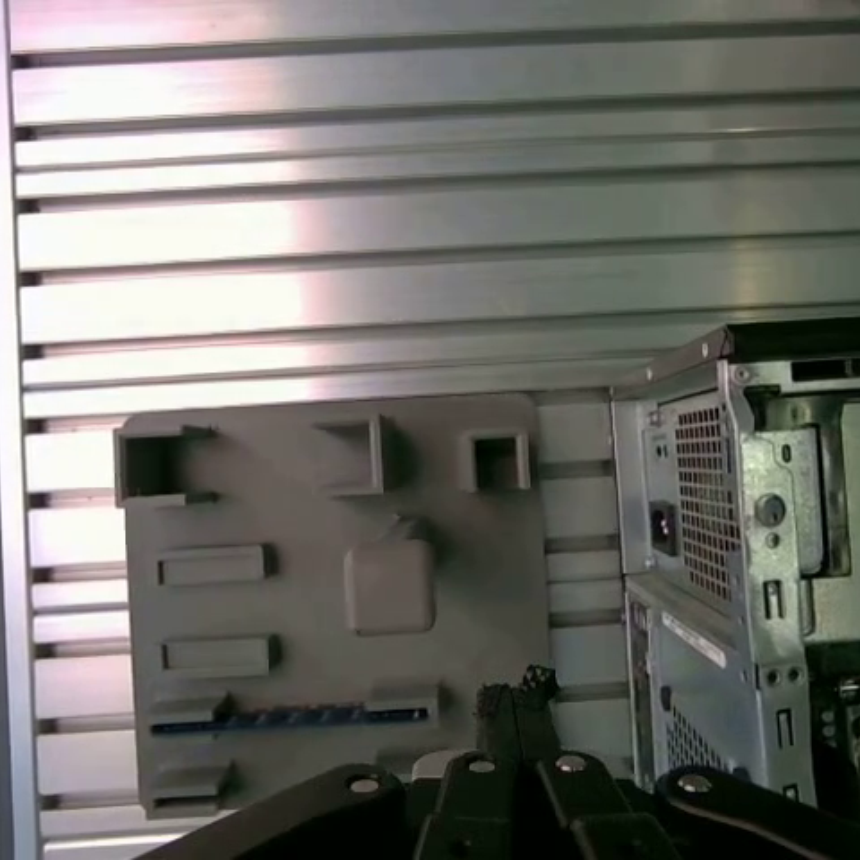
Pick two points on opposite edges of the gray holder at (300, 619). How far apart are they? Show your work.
Actual size ≈ 21.8 cm
Opposite edges: (129, 618), (545, 587)
Size in the image = sqrt((545 - 129)^2 + (618 - 587)^2) = 417 px
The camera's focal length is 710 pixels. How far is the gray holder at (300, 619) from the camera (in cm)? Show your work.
Distance = focal length * actual size / size in the image = 710 * 21.8 / 417 = 37.1 cm
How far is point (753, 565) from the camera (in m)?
0.211
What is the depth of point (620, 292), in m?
0.385
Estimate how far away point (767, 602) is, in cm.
21.1
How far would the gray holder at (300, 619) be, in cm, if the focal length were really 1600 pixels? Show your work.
Distance = focal length * actual size / size in the image = 1600 * 21.8 / 417 = 83.6 cm
